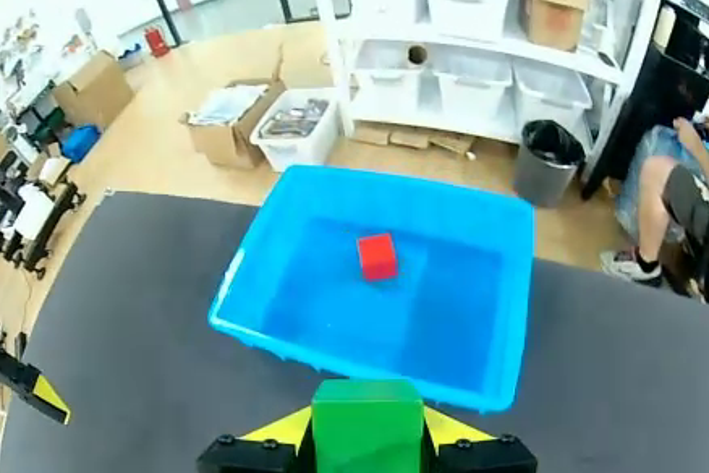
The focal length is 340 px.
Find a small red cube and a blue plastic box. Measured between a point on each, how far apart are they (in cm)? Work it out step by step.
Small red cube: pixel (377, 258), depth ≈ 28.9 cm
Blue plastic box: pixel (439, 326), depth ≈ 28.9 cm
Difference in the image plane ≈ 7.8 cm
Depth difference = 28.9 − 28.9 = 0.0 cm
Straight-line distance = √(difference in the image plane² + depth difference²) = √(7.8² + 0.0²) = 7.8 cm
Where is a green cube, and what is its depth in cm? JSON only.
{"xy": [366, 423], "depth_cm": 9.6}
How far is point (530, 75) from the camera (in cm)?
108.7
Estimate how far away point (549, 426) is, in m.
0.24
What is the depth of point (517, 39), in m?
0.85
